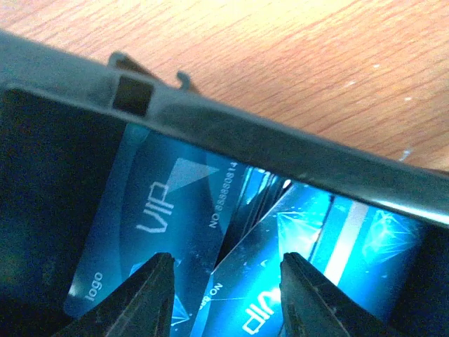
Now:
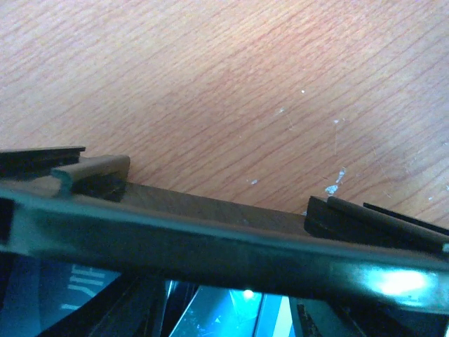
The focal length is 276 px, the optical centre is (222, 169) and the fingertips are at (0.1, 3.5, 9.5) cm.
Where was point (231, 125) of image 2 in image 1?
[300, 93]
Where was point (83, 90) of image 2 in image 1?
[172, 49]
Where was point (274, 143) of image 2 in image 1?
[340, 114]
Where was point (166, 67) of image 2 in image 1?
[248, 33]
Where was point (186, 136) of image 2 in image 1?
[257, 99]
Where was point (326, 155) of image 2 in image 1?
[393, 132]
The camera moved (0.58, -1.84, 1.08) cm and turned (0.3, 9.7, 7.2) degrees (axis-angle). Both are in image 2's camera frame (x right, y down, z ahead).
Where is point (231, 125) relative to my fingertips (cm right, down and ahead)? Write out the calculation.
In image 1: (300, 93)
Lens distortion: small
Without the rotation = (300, 93) rotated by (-0.3, -9.7, -7.2) degrees = (242, 91)
Shift in y = 91 − 125 = -34 px
Pixels from centre = 91 − 169 = -78 px
Depth = (focal length × move down − pixels from centre × move ahead) ÷ shift = (276 × (-1.84) − (-78) × 1.08) ÷ (-34) = (-507.84 − (-84.24)) ÷ (-34) = -423.6 ÷ (-34) = 12.5 cm
Right of the camera = (x − centre x) × depth ÷ focal length = (231 − 222) × 12.5 ÷ 276 = 0.4 cm
Down from the camera = (y − centre y) × depth ÷ focal length = (125 − 169) × 12.5 ÷ 276 = -2.0 cm
From the fingertips = (right, down, depth) − fingertips = (0.4, -2.0, 12.5) − (0.1, 3.5, 9.5) = (0.3, -5.5, 3.0) cm
If I closed now, would that point be between the fingertips? no
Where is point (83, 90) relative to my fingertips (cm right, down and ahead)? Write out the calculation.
In image 1: (172, 49)
Lens distortion: small
Without the rotation = (172, 49) rotated by (-0.3, -9.7, -7.2) degrees = (106, 55)
Shift in y = 55 − 90 = -35 px
Pixels from centre = 55 − 169 = -114 px
Depth = (focal length × move down − pixels from centre × move ahead) ÷ shift = (276 × (-1.84) − (-114) × 1.08) ÷ (-35) = (-507.84 − (-123.12)) ÷ (-35) = -384.72 ÷ (-35) = 11.0 cm
Right of the camera = (x − centre x) × depth ÷ focal length = (83 − 222) × 11.0 ÷ 276 = -5.5 cm
Down from the camera = (y − centre y) × depth ÷ focal length = (90 − 169) × 11.0 ÷ 276 = -3.1 cm
From the fingertips = (right, down, depth) − fingertips = (-5.5, -3.1, 11.0) − (0.1, 3.5, 9.5) = (-5.6, -6.6, 1.5) cm
If I closed now, would that point be between the fingertips? no
